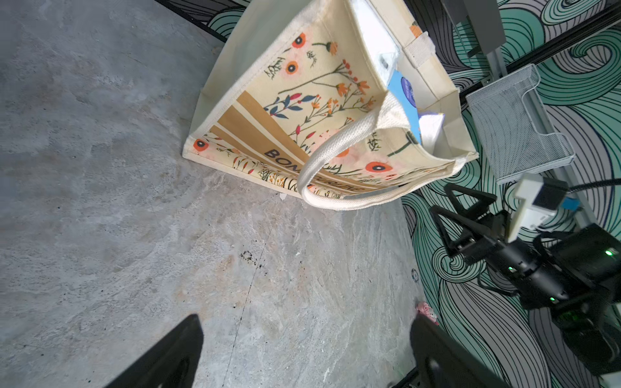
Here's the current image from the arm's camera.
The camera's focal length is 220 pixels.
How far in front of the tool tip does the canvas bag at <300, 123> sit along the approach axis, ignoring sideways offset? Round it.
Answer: 20 cm
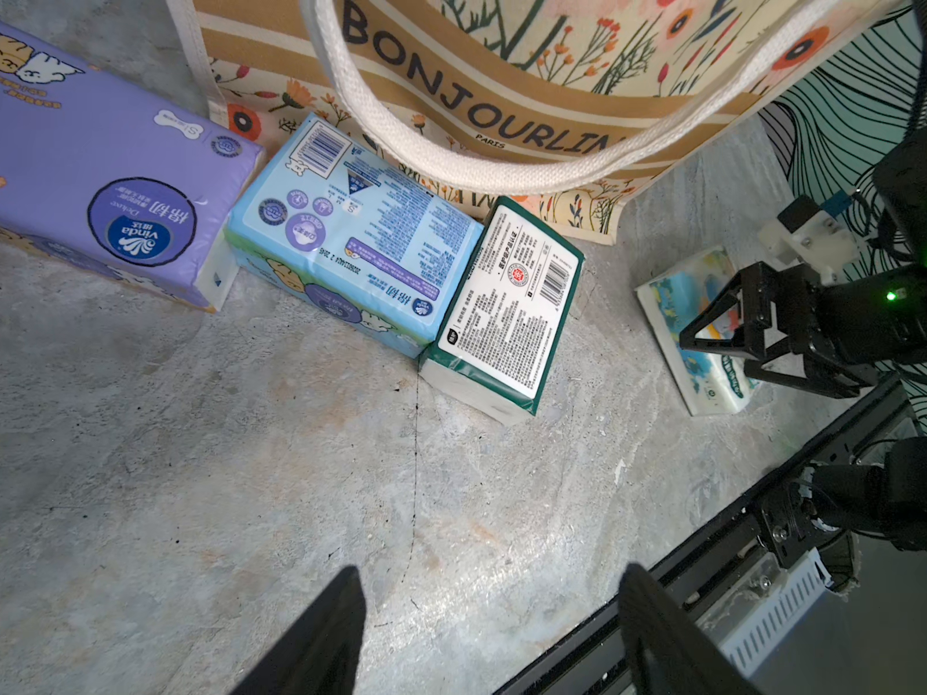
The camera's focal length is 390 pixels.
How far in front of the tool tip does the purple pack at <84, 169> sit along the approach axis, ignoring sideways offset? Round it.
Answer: 16 cm
